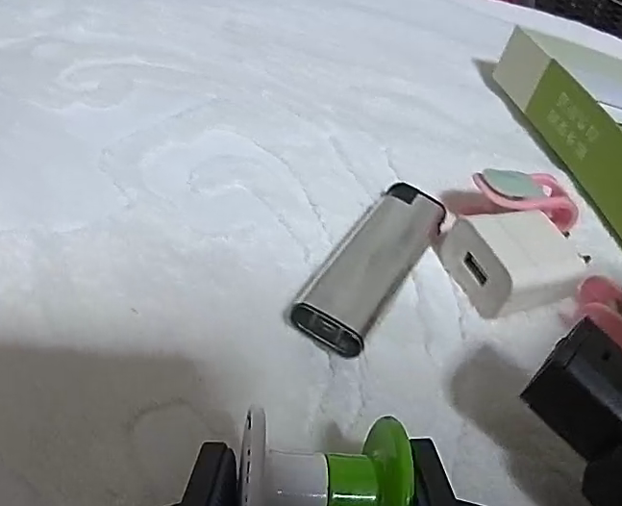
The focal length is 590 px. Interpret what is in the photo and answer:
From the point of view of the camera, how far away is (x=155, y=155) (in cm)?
19.9

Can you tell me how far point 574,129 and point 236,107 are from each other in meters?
0.156

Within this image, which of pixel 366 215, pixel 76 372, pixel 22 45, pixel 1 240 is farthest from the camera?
pixel 22 45

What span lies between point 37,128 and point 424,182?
0.481 ft

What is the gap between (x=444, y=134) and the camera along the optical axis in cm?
26.1

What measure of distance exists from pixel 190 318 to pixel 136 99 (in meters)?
0.110

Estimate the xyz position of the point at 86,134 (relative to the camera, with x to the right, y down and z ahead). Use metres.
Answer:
(-0.080, -0.043, 0.198)

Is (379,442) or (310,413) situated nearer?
(379,442)

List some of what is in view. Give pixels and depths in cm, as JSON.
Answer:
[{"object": "block", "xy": [588, 379], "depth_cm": 11.8}]

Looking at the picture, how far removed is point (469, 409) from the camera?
15.3 cm

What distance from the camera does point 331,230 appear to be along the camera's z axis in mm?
192

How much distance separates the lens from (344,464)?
0.339ft

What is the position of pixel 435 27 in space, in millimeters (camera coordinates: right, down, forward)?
(81, -148, 361)

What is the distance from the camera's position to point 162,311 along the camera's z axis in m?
0.152

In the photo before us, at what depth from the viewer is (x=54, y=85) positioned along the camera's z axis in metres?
0.216

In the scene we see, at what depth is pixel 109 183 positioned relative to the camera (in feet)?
0.599

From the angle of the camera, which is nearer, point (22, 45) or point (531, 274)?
point (531, 274)

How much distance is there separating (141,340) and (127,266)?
1.01 inches
